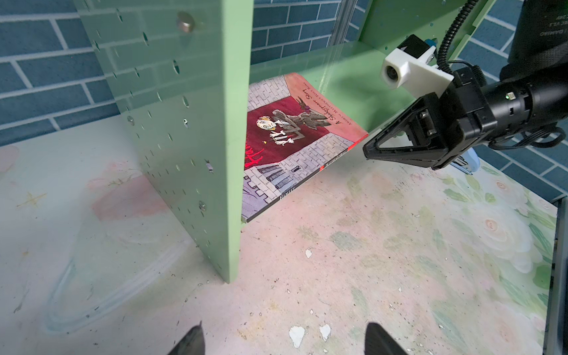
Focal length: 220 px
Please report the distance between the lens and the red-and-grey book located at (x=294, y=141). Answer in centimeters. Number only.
24.6

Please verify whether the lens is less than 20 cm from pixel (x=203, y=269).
No.

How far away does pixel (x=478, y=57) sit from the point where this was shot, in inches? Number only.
22.6

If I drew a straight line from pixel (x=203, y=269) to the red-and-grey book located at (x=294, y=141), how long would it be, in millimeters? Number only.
184

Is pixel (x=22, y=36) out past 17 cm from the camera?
Yes.

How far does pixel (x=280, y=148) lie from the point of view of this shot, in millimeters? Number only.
235

